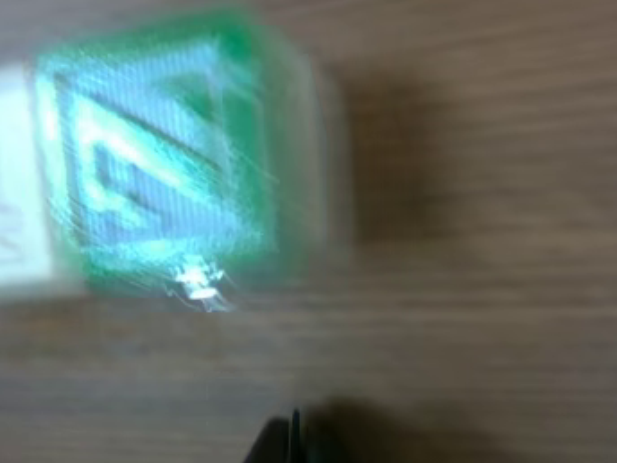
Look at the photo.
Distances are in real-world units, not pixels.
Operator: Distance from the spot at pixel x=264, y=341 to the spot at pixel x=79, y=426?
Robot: about 42 mm
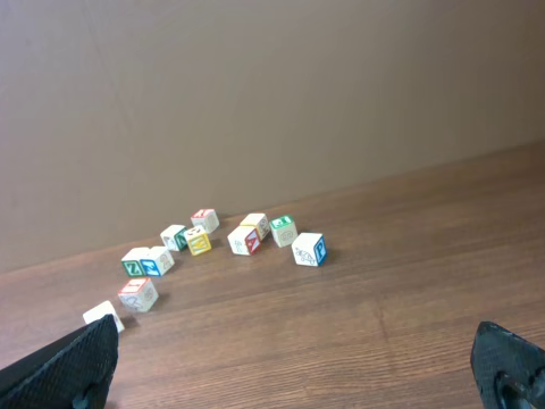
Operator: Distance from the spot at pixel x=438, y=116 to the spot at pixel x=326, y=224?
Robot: about 260 mm
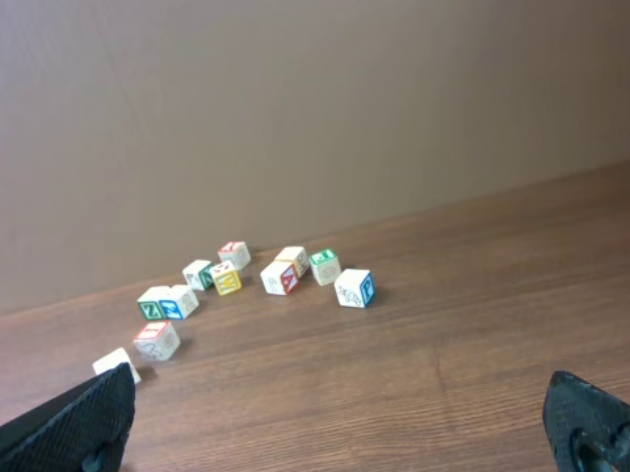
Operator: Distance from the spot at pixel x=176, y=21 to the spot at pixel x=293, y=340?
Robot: about 406 mm
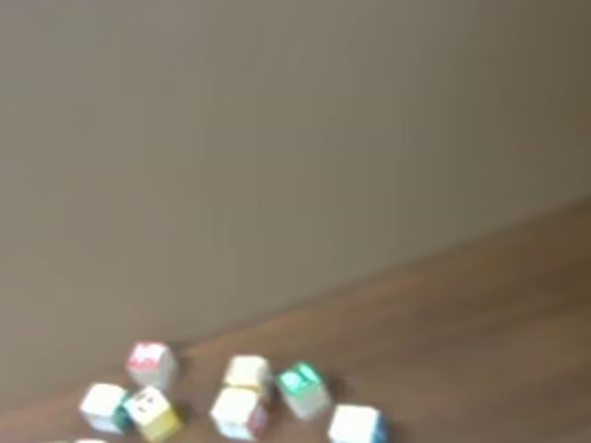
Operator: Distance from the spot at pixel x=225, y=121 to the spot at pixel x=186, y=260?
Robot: about 146 mm
